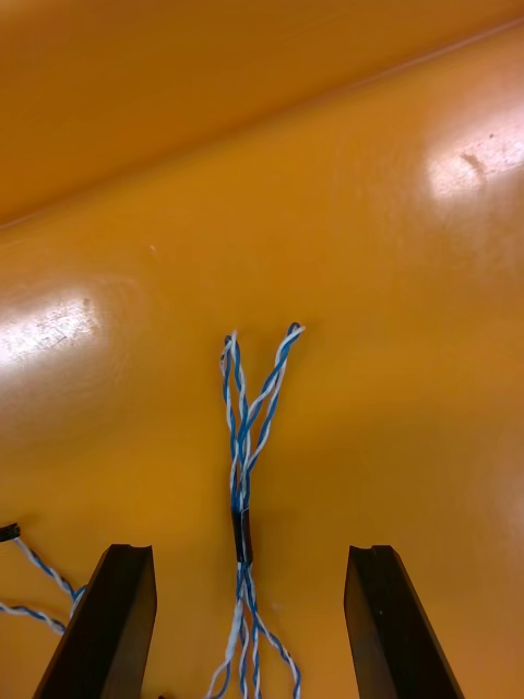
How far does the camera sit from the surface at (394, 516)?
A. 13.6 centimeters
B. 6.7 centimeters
A
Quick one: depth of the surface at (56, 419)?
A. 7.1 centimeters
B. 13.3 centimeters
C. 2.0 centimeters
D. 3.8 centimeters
B
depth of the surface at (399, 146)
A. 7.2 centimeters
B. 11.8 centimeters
B
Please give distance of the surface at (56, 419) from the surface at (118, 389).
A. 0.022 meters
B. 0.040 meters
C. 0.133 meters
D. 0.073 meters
A
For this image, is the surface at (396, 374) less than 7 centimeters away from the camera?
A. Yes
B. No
B
